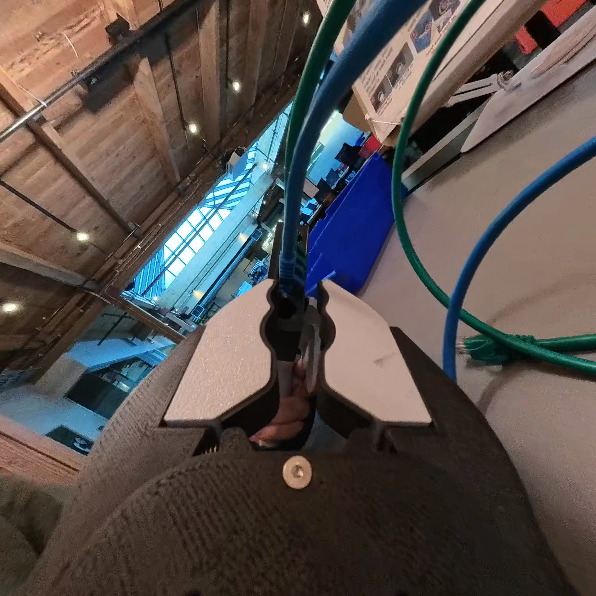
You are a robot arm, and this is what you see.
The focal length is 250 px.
Q1. Taking depth into account, what's the distance between the surface at column 20, row 225 and the surface at column 197, row 33? In feet, please.
A1. 11.1 feet

Q2. Can you tell how far the surface at column 20, row 225 is from the camera? In feet, please.
A2. 9.8 feet

Q3. Do you think the surface at column 75, row 187 or the surface at column 284, row 390 is closer to the camera?
A3. The surface at column 284, row 390

Q4. The surface at column 51, row 424 is how far from the camera? In feet, please.
A4. 12.0 feet

Q5. For this image, determine the depth of the surface at column 197, row 33. In feet, please.
A5. 11.1 feet

Q6. What is the depth value of the surface at column 312, row 196? In feet, please.
A6. 10.4 feet

Q7. Under 0.4 feet from the camera, the surface at column 247, row 467? Yes or no?
A7. Yes

